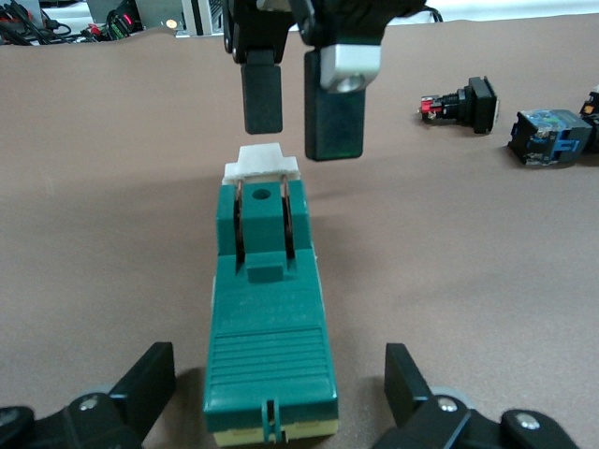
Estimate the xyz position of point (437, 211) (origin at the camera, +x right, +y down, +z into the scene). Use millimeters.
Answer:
(87, -11, 232)

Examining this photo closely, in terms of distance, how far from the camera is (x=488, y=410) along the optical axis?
0.138 m

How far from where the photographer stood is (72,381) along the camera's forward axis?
0.150m

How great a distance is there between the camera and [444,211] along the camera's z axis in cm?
23.2

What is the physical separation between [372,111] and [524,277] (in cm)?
22.3

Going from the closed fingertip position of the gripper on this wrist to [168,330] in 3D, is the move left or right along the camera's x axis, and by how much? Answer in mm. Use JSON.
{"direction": "left", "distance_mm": 52}

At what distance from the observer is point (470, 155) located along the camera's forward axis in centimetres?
28.6

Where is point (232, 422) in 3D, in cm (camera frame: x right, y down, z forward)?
(-2.2, 6.2, 11.4)

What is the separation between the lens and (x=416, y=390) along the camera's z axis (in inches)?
4.56

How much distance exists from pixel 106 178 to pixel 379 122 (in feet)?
0.778

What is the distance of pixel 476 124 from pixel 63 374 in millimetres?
334

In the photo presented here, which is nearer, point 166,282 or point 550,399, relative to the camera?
point 550,399

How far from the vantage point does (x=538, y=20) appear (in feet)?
2.150

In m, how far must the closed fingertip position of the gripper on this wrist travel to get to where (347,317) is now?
0.038

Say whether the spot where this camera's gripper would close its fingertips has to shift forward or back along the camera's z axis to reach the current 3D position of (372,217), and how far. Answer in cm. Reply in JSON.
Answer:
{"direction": "forward", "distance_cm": 6.5}

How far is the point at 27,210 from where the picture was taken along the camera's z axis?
0.793 ft

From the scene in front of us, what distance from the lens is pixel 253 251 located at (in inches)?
6.31

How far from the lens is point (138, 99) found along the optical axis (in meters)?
0.392

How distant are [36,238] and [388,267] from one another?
211 mm

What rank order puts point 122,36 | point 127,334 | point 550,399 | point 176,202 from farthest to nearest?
point 122,36 > point 176,202 > point 127,334 > point 550,399

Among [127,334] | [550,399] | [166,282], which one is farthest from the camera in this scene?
[166,282]

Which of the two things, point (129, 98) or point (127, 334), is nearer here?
point (127, 334)

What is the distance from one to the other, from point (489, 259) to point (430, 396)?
111 mm

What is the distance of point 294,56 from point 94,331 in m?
0.448

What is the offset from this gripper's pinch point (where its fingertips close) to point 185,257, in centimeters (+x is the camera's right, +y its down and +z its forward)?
(-5.6, -4.6, 4.1)

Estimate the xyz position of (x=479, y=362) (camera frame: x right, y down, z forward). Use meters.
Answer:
(0.075, 0.057, 0.153)

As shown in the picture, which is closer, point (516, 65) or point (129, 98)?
point (129, 98)
